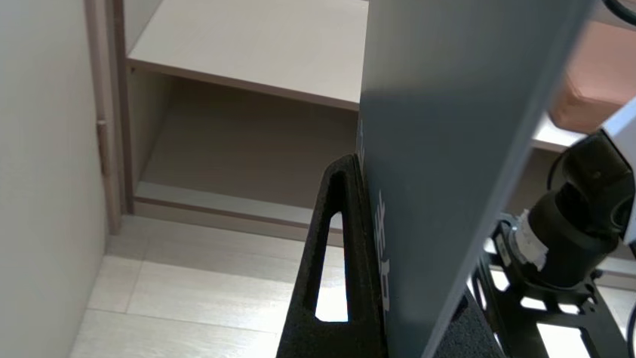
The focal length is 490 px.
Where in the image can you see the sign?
(461, 103)

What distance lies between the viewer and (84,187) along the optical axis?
2.636 ft

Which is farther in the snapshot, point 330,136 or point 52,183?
point 330,136

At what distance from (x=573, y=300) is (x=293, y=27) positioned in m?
0.76

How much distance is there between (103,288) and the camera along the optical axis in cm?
94.0

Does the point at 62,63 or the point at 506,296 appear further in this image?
the point at 62,63

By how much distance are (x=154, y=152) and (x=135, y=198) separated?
0.438 feet

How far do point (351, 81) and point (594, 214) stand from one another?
576 mm

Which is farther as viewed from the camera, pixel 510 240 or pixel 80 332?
pixel 80 332

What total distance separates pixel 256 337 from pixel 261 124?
0.57 metres

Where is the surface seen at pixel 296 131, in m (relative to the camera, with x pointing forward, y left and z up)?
(1.320, 0.059, 0.124)

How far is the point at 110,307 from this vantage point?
0.92 metres

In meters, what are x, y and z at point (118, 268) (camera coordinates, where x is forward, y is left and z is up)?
(0.977, 0.402, -0.181)

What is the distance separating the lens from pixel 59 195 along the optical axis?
0.70m

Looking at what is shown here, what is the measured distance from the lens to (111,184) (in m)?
0.93

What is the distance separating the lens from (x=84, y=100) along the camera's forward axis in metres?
0.75

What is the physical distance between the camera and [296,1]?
1.11 metres

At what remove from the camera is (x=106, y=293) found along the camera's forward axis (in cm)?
93.7
